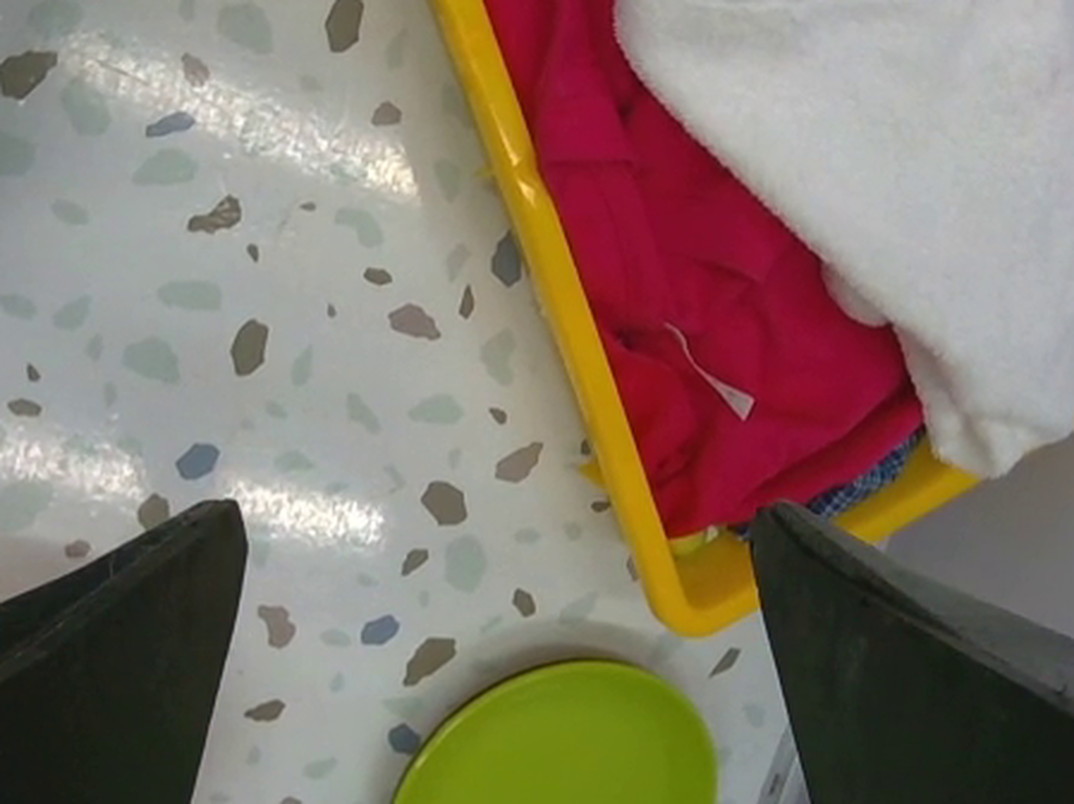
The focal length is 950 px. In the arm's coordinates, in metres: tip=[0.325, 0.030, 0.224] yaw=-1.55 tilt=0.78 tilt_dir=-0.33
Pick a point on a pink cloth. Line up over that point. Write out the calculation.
Pink cloth: pixel (678, 245)
Where the gripper would land: (314, 365)
Error right in the image: about 0.113 m
Error up in the image: about 0.045 m
Image right, in the arm's axes = (cos(yaw), sin(yaw)) = (cos(-1.55), sin(-1.55)) = (0.021, -1.000)
Image up, in the arm's axes = (-sin(yaw), cos(yaw)) = (1.000, 0.021)
Move = error right * image right + error up * image up = 0.113 * (0.021, -1.000) + 0.045 * (1.000, 0.021) = (0.047, -0.112) m
New position = tip + move = (0.325, 0.030) + (0.047, -0.112) = (0.372, -0.082) m
Distance to move = sqrt(0.047^2 + (-0.112)^2) = 0.121 m
Lined up before the move (within 0.02 m)? 0.121 >= 0.02, so no
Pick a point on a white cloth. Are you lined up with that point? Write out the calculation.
White cloth: pixel (879, 15)
Where the gripper would land: (314, 365)
Error right in the image: about 0.153 m
Error up in the image: about 0.112 m
Image right, in the arm's axes = (cos(yaw), sin(yaw)) = (cos(-1.55), sin(-1.55)) = (0.021, -1.000)
Image up, in the arm's axes = (-sin(yaw), cos(yaw)) = (1.000, 0.021)
Move = error right * image right + error up * image up = 0.153 * (0.021, -1.000) + 0.112 * (1.000, 0.021) = (0.115, -0.151) m
New position = tip + move = (0.325, 0.030) + (0.115, -0.151) = (0.440, -0.121) m
Distance to move = sqrt(0.115^2 + (-0.151)^2) = 0.190 m
Lined up (within 0.02 m)? 0.190 >= 0.02, so no
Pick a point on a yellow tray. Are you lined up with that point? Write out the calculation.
Yellow tray: pixel (699, 589)
Where the gripper would land: (314, 365)
Error right in the image: about 0.138 m
Error up in the image: about -0.086 m
Image right, in the arm's axes = (cos(yaw), sin(yaw)) = (cos(-1.55), sin(-1.55)) = (0.021, -1.000)
Image up, in the arm's axes = (-sin(yaw), cos(yaw)) = (1.000, 0.021)
Move = error right * image right + error up * image up = 0.138 * (0.021, -1.000) + (-0.086) * (1.000, 0.021) = (-0.083, -0.140) m
New position = tip + move = (0.325, 0.030) + (-0.083, -0.140) = (0.242, -0.110) m
Distance to move = sqrt((-0.083)^2 + (-0.140)^2) = 0.163 m
Lined up (within 0.02 m)? 0.163 >= 0.02, so no
